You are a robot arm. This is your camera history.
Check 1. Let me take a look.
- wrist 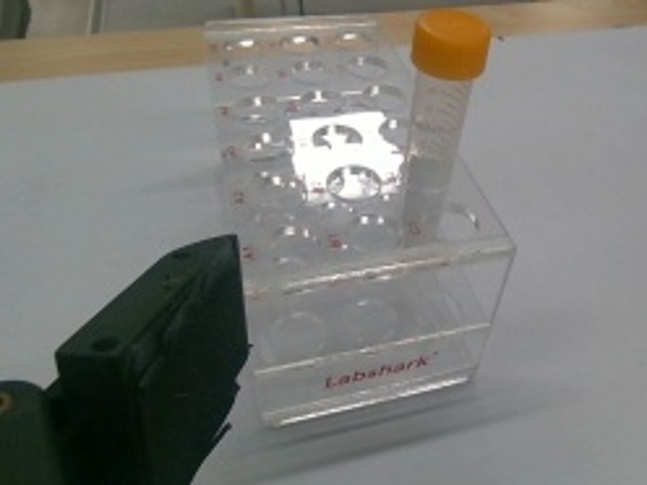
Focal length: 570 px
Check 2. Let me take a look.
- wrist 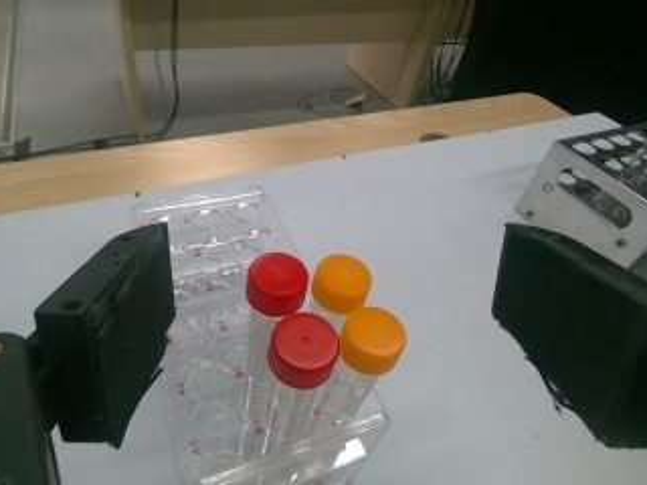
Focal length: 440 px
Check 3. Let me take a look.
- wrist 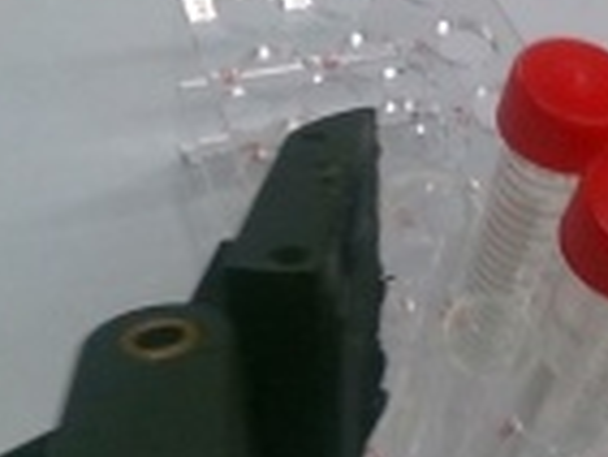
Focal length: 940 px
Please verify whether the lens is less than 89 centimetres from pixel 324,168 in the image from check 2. Yes.
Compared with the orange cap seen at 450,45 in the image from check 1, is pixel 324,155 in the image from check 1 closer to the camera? No.
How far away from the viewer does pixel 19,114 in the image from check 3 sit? About 30.2 centimetres from the camera.
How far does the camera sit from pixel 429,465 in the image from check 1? Approximately 18.6 centimetres.
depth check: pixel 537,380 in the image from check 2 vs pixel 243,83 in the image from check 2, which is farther That would be pixel 243,83 in the image from check 2.
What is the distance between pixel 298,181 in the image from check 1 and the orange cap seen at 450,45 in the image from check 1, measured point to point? Roughly 6.6 centimetres in a straight line.
